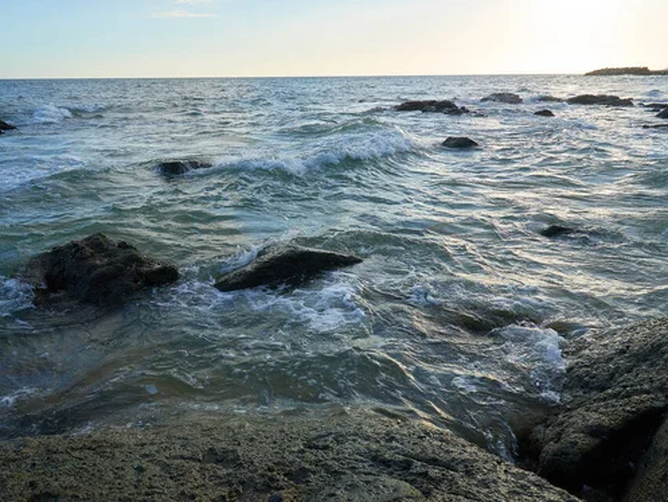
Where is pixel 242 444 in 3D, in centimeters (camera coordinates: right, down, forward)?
(-50, 106, 278)

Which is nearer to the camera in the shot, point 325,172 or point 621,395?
point 621,395

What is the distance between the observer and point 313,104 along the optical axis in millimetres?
37982

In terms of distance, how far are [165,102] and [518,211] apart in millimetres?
35828

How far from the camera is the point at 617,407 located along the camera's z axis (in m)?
3.19

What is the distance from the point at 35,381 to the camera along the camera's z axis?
407cm

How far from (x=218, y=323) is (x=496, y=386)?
2.66m

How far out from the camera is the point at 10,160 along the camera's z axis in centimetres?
1405

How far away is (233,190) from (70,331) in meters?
6.40

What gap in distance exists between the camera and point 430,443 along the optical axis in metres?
2.81

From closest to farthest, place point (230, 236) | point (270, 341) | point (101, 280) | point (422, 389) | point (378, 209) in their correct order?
1. point (422, 389)
2. point (270, 341)
3. point (101, 280)
4. point (230, 236)
5. point (378, 209)

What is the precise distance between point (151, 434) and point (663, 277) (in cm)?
600

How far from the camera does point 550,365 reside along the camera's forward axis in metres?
4.27

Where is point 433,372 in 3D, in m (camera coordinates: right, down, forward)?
(0.82, 1.00, 4.24)

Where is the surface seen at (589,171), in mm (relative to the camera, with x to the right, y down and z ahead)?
(6449, -2004, 13017)

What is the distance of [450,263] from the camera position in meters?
6.81

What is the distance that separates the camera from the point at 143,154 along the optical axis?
15448 millimetres

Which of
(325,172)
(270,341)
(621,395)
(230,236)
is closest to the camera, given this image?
(621,395)

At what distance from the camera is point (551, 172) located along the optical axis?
1300cm

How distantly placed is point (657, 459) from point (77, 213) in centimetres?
915

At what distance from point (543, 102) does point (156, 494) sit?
43119 mm

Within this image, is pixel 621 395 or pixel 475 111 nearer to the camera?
pixel 621 395
